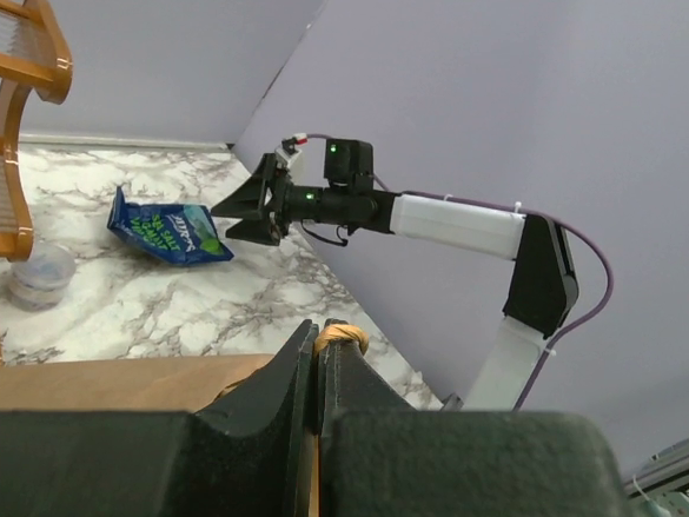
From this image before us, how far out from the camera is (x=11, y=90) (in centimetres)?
38.3

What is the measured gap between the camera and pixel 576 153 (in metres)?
0.744

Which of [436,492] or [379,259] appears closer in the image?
[436,492]

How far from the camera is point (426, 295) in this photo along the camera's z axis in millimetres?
914

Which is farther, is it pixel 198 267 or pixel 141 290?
pixel 198 267

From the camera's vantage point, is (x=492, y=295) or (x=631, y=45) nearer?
(x=631, y=45)

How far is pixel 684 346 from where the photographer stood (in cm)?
71.1

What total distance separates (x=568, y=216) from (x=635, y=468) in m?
0.451

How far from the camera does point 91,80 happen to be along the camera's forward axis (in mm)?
702

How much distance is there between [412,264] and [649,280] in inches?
15.73

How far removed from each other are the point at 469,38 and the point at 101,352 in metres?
0.744

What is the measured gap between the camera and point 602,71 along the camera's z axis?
27.87 inches

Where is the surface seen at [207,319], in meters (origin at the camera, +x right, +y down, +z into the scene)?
(-0.197, 0.089, 0.664)

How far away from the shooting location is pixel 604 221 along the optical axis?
740 millimetres

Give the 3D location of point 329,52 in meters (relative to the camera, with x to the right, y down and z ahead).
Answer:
(-0.031, -0.413, 0.934)

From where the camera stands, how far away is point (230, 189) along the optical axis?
935 mm

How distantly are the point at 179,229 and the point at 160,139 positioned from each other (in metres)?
0.280

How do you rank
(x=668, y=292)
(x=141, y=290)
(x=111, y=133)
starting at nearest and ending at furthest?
1. (x=141, y=290)
2. (x=668, y=292)
3. (x=111, y=133)

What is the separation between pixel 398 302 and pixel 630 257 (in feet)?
1.371

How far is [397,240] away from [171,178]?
44.2 centimetres

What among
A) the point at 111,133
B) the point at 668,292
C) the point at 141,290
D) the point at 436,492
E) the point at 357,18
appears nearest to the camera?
the point at 436,492

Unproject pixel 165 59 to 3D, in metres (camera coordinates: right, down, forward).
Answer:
(-0.295, -0.328, 0.766)

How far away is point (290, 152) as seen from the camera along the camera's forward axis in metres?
0.728
